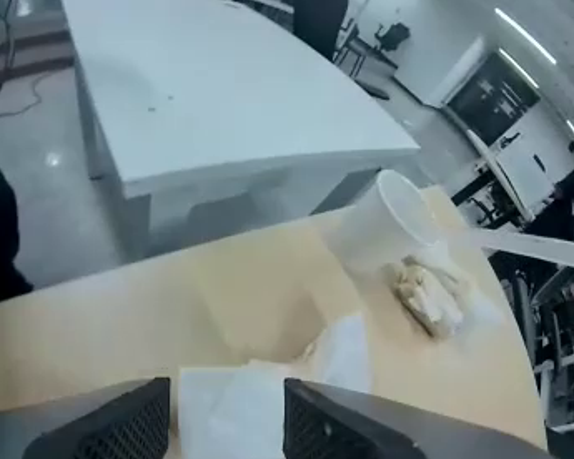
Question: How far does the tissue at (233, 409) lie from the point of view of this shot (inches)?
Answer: 4.2

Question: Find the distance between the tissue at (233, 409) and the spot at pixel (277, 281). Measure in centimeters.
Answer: 9.0

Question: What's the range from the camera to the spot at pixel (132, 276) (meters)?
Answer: 0.127

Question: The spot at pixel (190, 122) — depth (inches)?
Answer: 9.0

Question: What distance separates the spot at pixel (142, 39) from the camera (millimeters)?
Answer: 309

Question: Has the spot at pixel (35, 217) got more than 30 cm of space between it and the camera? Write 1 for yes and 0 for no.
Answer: 1

